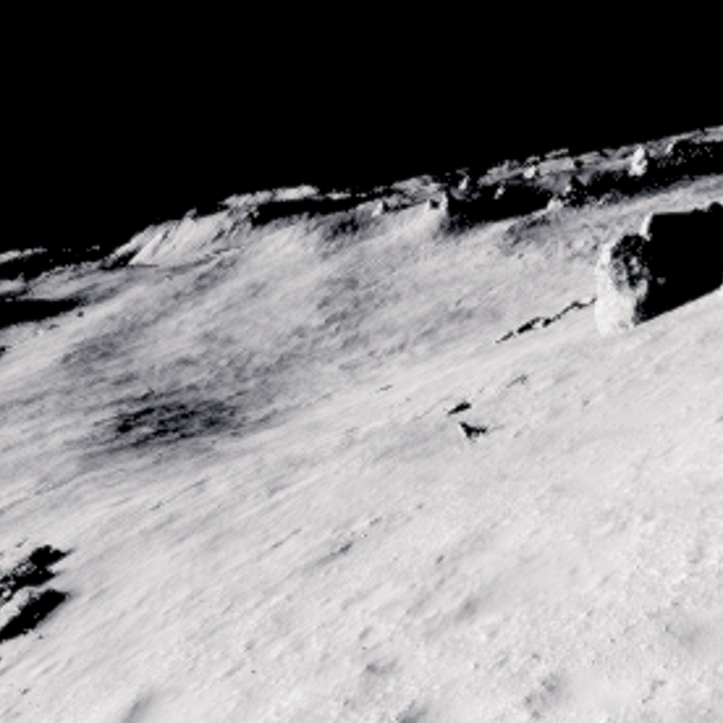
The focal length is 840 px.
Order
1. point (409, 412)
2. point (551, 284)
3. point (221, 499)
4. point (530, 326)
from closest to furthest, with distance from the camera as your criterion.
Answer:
point (221, 499) → point (409, 412) → point (530, 326) → point (551, 284)

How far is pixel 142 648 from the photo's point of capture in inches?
444

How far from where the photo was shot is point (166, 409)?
55.0m

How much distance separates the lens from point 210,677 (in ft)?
30.5

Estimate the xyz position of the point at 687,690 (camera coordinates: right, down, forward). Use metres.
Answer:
(2.25, 2.33, 6.05)

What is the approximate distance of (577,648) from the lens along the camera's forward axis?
718 centimetres

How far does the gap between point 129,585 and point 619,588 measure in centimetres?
999

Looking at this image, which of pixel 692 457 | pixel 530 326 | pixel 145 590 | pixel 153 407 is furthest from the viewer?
pixel 153 407

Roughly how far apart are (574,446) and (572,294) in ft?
167

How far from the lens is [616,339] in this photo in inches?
948

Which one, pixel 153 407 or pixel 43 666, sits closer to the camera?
pixel 43 666

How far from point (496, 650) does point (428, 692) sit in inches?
31.2

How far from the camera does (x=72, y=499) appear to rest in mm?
30063

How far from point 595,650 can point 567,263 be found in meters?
75.2

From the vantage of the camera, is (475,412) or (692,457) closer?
(692,457)

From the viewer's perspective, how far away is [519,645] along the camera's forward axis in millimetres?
7580

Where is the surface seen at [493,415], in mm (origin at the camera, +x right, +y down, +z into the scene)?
(2831, 1378, 19905)

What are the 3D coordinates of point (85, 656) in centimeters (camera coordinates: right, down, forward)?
(-427, 457, 1201)

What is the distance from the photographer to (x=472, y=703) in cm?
677

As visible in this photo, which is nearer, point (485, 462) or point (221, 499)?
point (485, 462)

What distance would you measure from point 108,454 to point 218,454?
9107mm

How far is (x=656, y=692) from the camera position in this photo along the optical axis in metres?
6.13

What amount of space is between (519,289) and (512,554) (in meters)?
67.4
